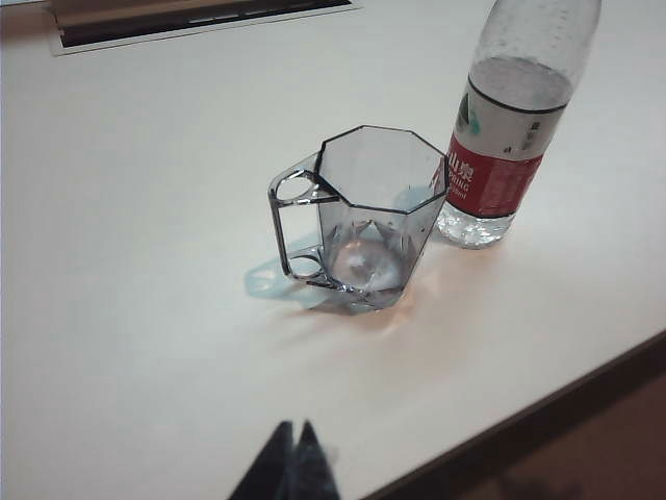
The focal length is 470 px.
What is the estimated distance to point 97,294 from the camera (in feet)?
1.085

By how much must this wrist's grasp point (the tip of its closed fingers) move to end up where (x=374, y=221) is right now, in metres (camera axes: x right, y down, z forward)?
(0.028, -0.055, 0.176)

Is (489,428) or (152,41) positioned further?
(152,41)

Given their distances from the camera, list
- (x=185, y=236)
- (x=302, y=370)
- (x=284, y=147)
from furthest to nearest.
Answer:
1. (x=284, y=147)
2. (x=185, y=236)
3. (x=302, y=370)

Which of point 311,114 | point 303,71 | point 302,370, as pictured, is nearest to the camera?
point 302,370

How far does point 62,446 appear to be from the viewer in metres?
0.264

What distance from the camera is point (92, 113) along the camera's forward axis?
46.9cm

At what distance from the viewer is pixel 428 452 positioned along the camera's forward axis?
0.898 feet

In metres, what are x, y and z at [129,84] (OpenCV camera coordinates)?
(-0.226, -0.177, 0.506)

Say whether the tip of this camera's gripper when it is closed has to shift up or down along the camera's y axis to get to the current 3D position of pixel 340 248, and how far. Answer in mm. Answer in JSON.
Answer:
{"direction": "up", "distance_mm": 40}

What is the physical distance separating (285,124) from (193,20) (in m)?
0.255

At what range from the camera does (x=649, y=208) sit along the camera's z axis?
423 mm

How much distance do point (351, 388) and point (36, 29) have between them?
58.8 centimetres

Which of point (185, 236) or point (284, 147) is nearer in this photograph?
point (185, 236)

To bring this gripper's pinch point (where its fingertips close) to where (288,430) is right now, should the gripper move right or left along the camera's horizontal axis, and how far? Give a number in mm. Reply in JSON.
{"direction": "left", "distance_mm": 21}

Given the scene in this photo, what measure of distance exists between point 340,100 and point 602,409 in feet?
1.227

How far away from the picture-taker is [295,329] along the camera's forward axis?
12.65 inches

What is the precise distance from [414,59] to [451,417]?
44.2 cm

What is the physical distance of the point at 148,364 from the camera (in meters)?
0.299

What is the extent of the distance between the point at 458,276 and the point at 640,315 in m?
0.132

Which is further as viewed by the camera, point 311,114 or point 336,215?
point 311,114

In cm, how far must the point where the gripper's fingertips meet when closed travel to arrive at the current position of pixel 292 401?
20.2

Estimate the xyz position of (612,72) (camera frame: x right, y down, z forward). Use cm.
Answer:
(33.4, -22.1, 58.5)

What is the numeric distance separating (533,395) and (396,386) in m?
0.087

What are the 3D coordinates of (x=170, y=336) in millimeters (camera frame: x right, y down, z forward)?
(-113, 56, 312)

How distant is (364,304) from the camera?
0.337 m

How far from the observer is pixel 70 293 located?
13.00 inches
